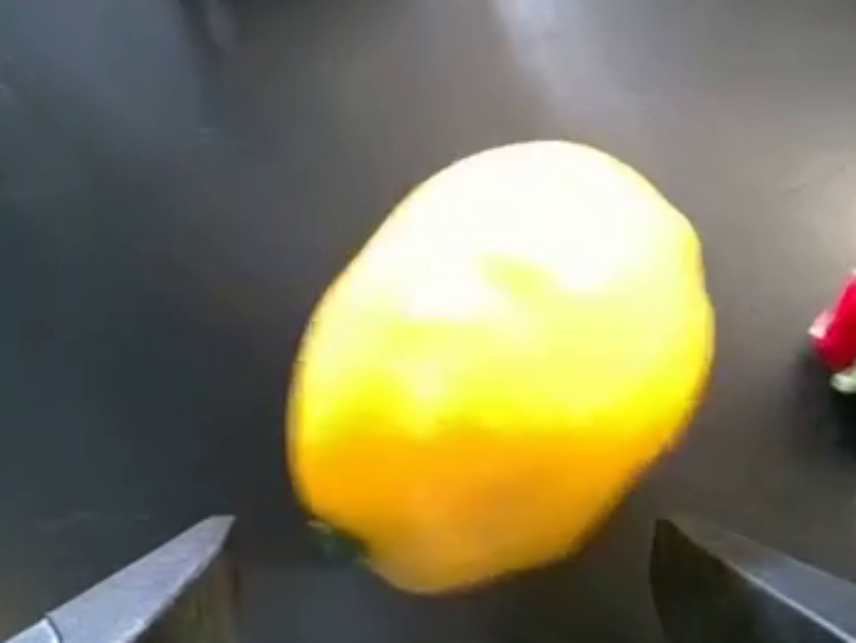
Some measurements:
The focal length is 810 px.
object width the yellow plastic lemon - 2.4 in.
